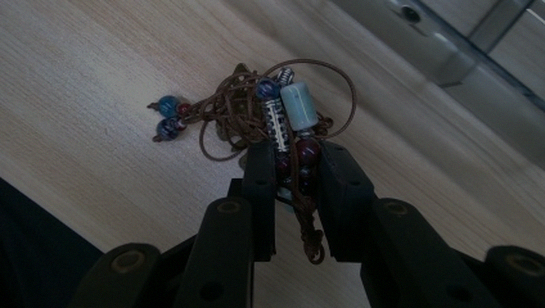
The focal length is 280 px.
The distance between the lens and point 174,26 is 5 inches.
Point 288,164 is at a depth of 4 inches.
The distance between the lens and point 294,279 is 5 inches.
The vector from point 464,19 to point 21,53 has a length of 8 inches.
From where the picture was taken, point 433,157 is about 5 inches away.
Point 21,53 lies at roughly 5 inches from the camera.
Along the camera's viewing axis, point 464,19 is 5 inches out.
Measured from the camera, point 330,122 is 5 inches away.
